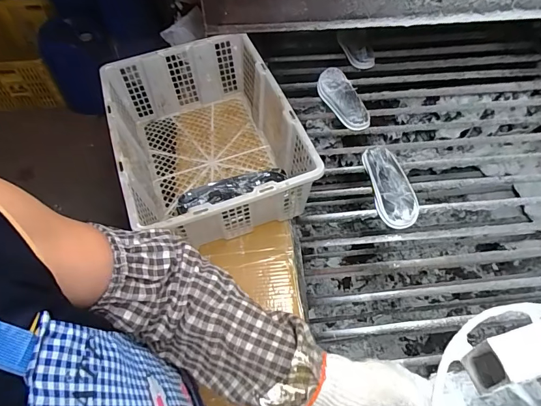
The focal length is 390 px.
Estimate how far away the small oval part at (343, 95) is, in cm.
108.7
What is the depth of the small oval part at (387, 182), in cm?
91.3
